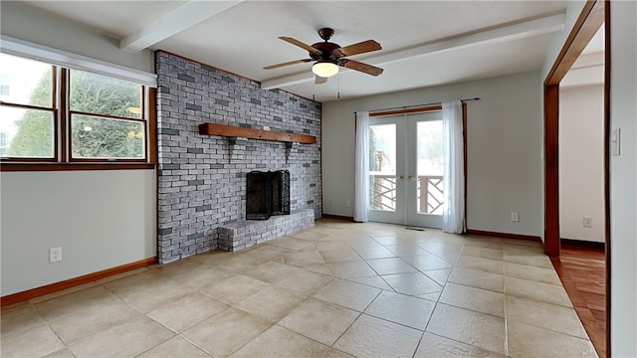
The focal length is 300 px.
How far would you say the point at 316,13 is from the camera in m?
2.55

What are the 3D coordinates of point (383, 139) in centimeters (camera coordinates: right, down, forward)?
(122, -73, 554)

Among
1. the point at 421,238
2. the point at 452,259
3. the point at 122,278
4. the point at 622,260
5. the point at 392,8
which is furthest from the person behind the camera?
the point at 421,238

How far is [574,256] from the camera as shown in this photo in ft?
11.9

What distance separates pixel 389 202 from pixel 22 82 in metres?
5.05

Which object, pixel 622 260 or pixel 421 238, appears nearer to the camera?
pixel 622 260

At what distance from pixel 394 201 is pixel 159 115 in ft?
13.1

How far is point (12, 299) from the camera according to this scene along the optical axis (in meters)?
2.44

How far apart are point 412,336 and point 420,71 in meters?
3.42

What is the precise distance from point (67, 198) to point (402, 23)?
350 cm

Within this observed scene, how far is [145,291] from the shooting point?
2641mm

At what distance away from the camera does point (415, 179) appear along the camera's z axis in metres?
5.20

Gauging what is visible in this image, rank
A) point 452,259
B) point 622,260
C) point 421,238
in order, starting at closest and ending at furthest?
1. point 622,260
2. point 452,259
3. point 421,238

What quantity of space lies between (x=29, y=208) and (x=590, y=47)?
5.96m

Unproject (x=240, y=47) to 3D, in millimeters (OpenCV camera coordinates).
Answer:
(-869, -1467, 3301)

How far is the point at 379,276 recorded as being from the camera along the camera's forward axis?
297 cm

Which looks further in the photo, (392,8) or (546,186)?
(546,186)

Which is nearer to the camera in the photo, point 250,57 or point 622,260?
point 622,260

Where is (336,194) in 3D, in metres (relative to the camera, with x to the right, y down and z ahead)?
(0.38, 0.32, 6.07)

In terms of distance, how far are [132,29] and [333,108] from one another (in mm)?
3811

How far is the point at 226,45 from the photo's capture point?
10.6ft

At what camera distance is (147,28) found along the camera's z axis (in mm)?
2764

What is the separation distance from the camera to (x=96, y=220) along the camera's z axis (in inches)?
116
